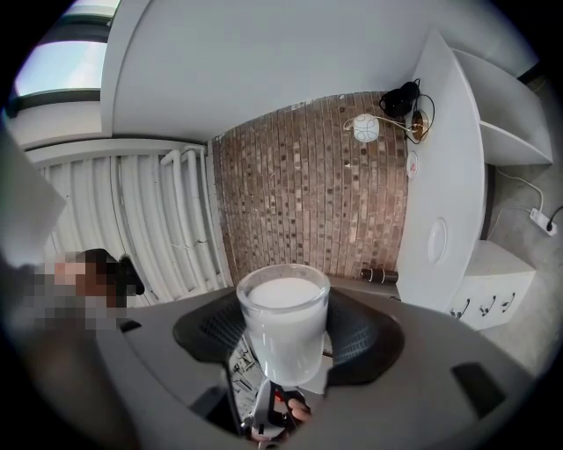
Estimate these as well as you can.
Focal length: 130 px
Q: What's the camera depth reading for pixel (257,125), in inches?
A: 39.1 inches
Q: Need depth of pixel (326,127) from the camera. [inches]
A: 30.0 inches
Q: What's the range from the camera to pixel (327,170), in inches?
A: 33.1 inches
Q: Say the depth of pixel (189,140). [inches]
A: 47.7 inches
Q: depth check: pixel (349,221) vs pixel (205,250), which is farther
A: pixel (205,250)
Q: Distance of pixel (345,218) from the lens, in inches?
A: 34.2 inches
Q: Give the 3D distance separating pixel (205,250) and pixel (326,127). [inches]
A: 63.7 inches
